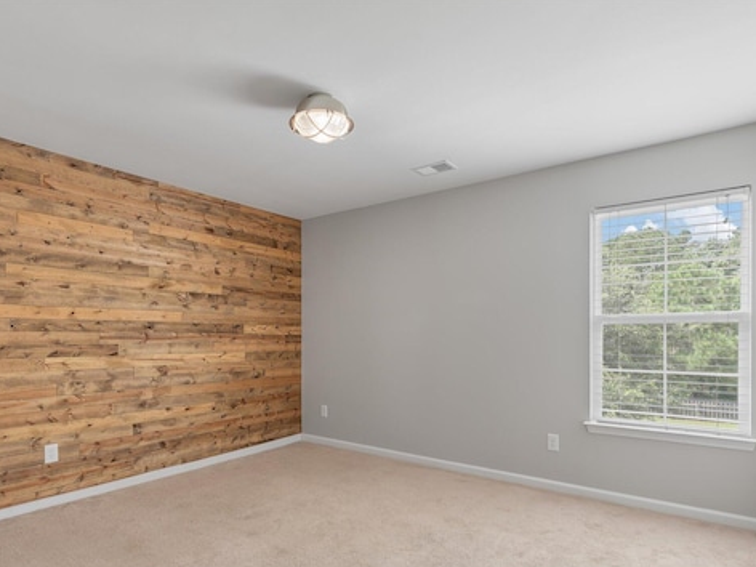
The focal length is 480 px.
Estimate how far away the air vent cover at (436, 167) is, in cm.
374.6
